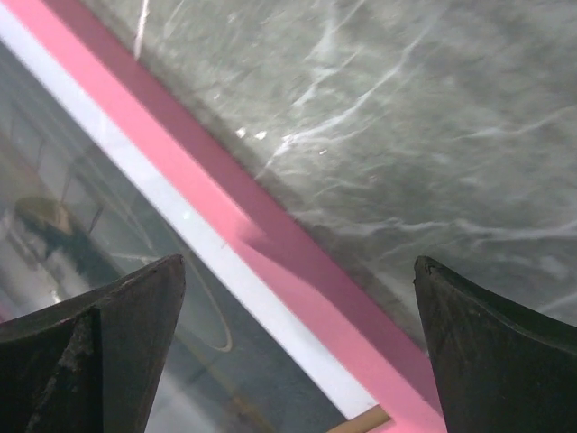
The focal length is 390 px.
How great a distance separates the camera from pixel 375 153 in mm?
144

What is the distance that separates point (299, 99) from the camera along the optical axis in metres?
0.154

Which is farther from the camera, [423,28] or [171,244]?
[171,244]

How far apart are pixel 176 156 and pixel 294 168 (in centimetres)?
5.4

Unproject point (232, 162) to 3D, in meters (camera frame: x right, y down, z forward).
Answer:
(-0.025, -0.024, 0.179)

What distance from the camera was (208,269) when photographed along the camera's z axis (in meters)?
0.216

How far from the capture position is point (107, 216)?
251 mm

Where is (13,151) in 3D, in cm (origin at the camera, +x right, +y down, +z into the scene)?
(-19.4, -4.6, 28.8)

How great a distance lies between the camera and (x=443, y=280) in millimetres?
114

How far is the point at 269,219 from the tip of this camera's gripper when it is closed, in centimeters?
3.0

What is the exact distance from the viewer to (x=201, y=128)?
0.184 m

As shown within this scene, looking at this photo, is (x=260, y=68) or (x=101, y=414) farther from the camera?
(x=260, y=68)

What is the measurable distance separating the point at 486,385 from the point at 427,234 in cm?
6.7

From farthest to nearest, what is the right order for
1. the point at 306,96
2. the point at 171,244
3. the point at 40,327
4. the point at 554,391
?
the point at 171,244, the point at 306,96, the point at 40,327, the point at 554,391

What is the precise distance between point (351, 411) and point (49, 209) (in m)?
0.246

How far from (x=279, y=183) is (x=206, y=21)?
7.4cm

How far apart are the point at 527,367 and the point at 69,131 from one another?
0.854ft

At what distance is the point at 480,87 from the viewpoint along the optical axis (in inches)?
4.66

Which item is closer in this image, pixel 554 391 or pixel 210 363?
pixel 554 391

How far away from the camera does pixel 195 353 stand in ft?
0.822

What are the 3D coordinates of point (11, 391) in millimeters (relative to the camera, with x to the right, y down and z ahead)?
(-46, 29, 67)

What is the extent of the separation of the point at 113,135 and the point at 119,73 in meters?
0.047

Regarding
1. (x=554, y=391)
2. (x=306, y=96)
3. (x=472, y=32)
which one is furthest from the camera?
(x=306, y=96)

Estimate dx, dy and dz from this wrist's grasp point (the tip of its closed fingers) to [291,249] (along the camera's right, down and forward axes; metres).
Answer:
(-0.002, -0.004, 0.018)

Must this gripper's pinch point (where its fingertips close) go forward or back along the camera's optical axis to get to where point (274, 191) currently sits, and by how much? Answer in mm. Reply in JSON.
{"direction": "forward", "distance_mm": 26}

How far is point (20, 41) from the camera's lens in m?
0.238

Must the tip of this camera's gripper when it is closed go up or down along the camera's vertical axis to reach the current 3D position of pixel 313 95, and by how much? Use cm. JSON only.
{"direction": "up", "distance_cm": 6.5}
